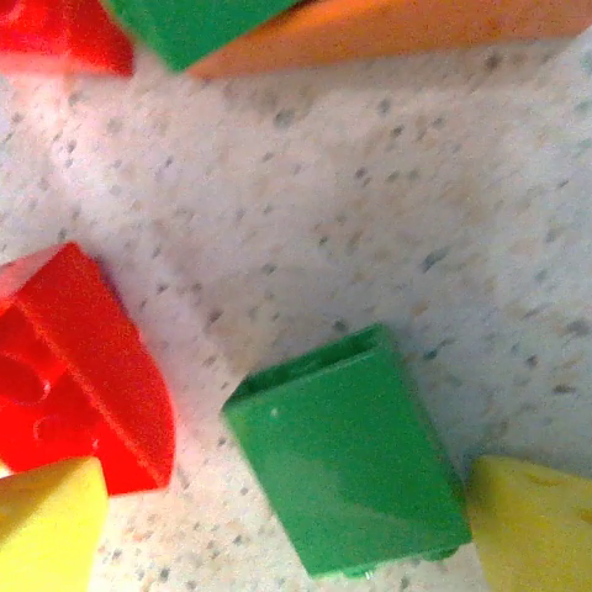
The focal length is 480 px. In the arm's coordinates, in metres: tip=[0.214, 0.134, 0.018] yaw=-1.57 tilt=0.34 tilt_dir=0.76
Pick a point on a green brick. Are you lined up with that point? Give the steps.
Green brick: at (333, 428)
Where the gripper would land: (284, 480)
Gap right in the picture: about 0.010 m
Gap up in the picture: about 0.014 m
Picture right, in the arm's axes = (cos(yaw), sin(yaw)) = (cos(-1.57), sin(-1.57)) = (0.001, -1.000)
Picture up, in the arm's axes = (-sin(yaw), cos(yaw)) = (1.000, 0.001)
Move = gap right * picture right + gap up * picture up = 0.010 * (0.001, -1.000) + 0.014 * (1.000, 0.001) = (0.014, -0.010) m
New position = tip + move = (0.214, 0.134) + (0.014, -0.010) = (0.228, 0.124) m
Distance to move = sqrt(0.014^2 + (-0.010)^2) = 0.017 m
Lined up (within 0.02 m)? 0.017 < 0.02, so yes
